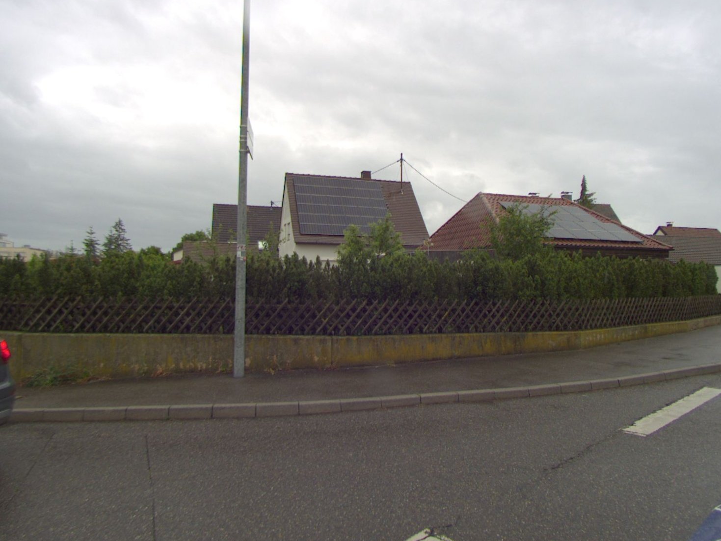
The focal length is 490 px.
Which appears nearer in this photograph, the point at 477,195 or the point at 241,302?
the point at 241,302

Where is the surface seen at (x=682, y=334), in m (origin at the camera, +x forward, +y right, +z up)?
(11.52, 7.37, -1.41)

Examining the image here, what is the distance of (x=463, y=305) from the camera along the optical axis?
8.69m

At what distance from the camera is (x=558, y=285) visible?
9.72 m

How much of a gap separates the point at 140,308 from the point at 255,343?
6.34 ft

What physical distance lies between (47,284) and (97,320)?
3.54ft

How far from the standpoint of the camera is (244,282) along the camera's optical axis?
7.23 metres

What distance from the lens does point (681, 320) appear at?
12163 millimetres

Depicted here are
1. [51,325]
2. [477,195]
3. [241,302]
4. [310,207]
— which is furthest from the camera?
[310,207]

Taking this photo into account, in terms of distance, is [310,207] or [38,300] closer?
[38,300]

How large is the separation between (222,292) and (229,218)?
148ft

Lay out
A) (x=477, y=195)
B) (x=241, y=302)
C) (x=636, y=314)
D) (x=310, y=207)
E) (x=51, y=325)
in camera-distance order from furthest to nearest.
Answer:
(x=310, y=207) > (x=477, y=195) > (x=636, y=314) > (x=51, y=325) > (x=241, y=302)

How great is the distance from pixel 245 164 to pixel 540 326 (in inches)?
240

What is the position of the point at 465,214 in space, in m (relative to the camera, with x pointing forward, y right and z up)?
(22.83, 4.83, 2.50)

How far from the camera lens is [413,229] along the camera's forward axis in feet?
108

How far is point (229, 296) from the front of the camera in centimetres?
797

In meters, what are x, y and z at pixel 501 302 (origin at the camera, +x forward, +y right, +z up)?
(8.95, 2.54, -0.55)

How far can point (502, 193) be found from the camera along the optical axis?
74.4ft

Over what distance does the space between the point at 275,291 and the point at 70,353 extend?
10.9 ft

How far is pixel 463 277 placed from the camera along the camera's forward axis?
349 inches

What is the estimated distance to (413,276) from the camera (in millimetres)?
8341

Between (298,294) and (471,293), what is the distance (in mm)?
3149

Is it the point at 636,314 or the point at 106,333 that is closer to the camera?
the point at 106,333
